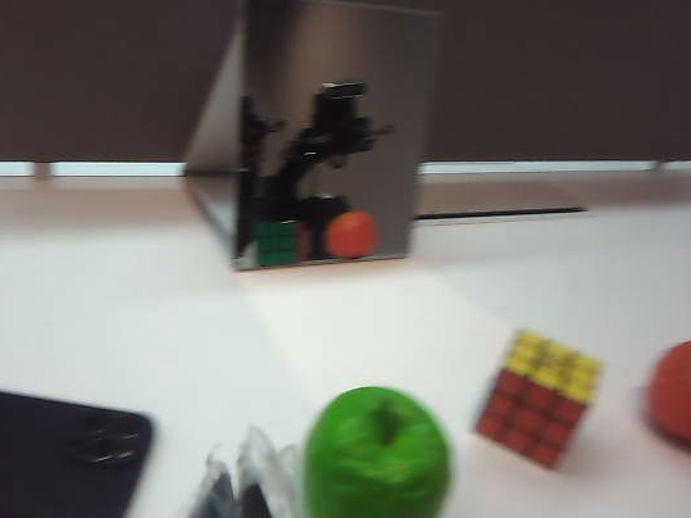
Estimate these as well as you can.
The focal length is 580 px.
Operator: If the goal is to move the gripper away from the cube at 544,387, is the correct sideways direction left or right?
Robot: Left
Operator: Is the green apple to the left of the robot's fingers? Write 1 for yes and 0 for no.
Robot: 0
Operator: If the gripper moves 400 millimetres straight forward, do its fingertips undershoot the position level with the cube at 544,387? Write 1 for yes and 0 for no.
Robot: 0
